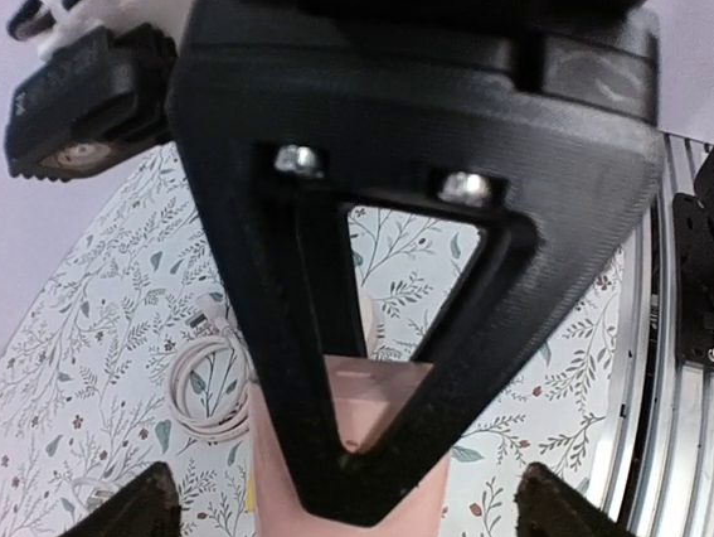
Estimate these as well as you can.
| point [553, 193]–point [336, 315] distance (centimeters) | 6.7 |
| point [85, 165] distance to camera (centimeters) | 10.1 |
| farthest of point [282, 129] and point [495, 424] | point [495, 424] |
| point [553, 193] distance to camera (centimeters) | 4.6 |
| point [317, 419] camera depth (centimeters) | 6.7 |
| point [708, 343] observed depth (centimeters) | 28.1 |
